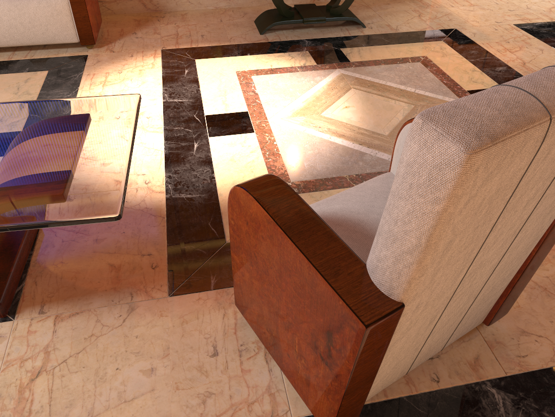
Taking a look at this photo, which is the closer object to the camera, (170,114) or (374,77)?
(170,114)

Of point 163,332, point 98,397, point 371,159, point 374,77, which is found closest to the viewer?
point 98,397

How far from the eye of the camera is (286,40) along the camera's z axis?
3.59 meters

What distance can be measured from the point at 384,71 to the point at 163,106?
145 centimetres

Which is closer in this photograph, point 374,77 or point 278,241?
point 278,241

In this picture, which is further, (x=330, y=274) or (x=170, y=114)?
(x=170, y=114)

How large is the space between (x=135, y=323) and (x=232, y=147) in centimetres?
109

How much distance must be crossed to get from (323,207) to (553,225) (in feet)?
2.02

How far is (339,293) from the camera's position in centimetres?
95

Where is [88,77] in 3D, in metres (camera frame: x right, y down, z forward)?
(-1.21, -0.71, 3.07)

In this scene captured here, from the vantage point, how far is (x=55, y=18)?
10.7 ft

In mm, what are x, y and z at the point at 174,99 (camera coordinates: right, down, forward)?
(-609, -528, 2835)

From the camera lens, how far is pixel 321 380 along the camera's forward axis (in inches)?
45.5

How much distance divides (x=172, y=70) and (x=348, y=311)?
8.48ft

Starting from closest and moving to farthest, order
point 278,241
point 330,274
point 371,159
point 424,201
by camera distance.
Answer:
1. point 424,201
2. point 330,274
3. point 278,241
4. point 371,159

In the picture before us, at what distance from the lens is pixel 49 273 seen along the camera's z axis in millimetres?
1752

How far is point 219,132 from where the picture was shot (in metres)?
2.54

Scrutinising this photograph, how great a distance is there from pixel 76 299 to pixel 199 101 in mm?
1486

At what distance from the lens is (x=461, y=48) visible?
349 cm

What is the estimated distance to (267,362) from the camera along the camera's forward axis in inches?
57.8

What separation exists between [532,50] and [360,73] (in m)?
1.35

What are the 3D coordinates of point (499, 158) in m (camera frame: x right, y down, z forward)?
(0.34, -0.05, 0.73)

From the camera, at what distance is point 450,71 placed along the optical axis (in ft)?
10.4
